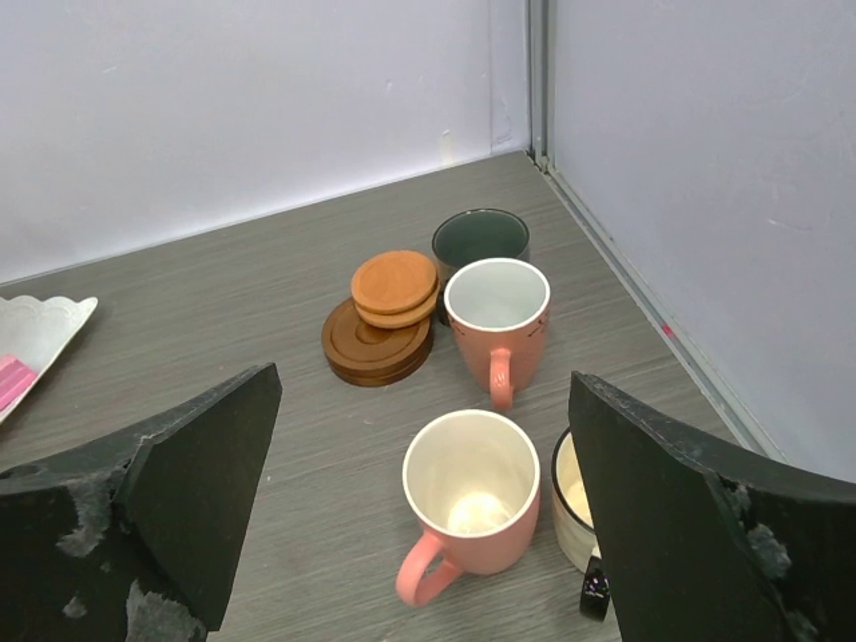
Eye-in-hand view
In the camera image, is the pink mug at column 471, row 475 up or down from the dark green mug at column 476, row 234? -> down
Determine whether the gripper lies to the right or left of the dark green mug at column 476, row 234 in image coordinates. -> left
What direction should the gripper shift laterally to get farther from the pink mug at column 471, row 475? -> left
